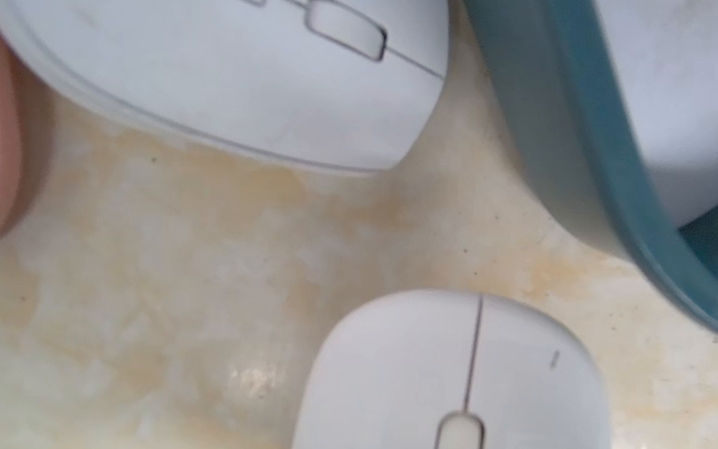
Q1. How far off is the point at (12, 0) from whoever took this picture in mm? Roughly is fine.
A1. 88

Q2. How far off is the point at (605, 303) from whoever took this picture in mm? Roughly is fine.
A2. 115

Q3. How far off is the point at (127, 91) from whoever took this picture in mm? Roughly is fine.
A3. 90

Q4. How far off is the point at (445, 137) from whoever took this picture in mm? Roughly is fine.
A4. 113

